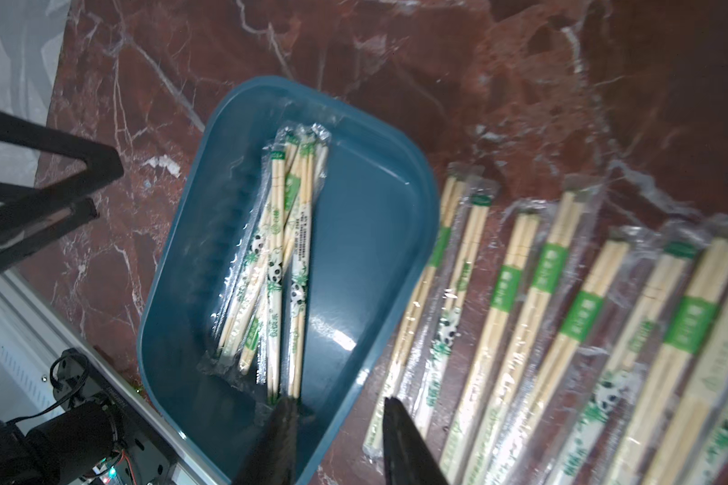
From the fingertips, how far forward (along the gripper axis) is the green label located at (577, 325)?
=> 79 millimetres.
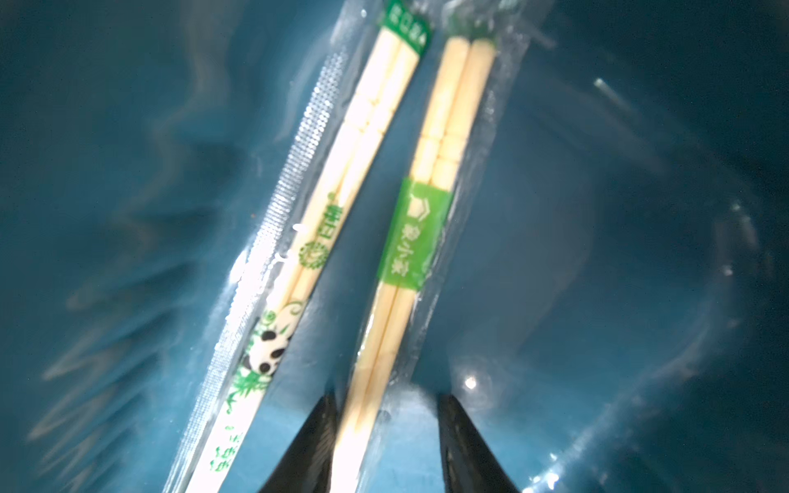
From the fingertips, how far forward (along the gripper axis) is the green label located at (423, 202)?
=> 6 millimetres.
